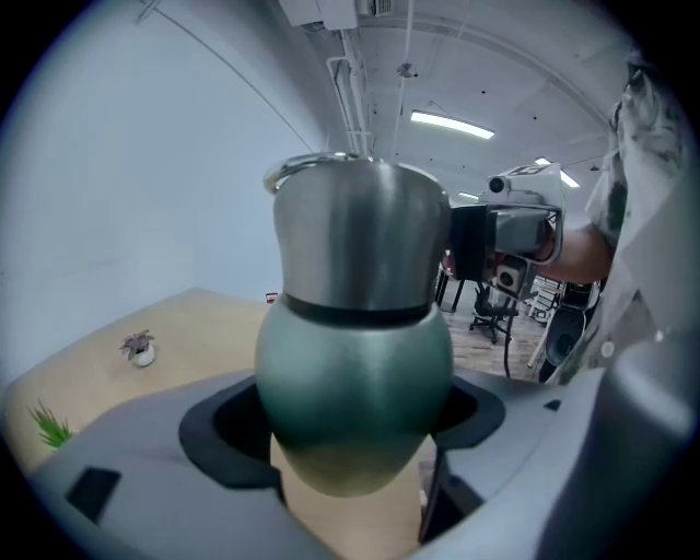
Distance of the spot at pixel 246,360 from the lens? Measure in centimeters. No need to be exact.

I'd say 36 centimeters.

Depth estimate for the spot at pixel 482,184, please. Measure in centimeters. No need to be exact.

Approximately 446 centimeters.

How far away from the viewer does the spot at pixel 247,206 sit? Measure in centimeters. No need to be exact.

Roughly 110 centimeters.

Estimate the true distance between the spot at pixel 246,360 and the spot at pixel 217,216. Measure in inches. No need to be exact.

Looks like 39 inches.

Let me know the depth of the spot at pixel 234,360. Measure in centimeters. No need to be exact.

The camera is 35 centimeters from the spot at pixel 234,360.

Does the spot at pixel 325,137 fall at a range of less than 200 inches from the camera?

yes

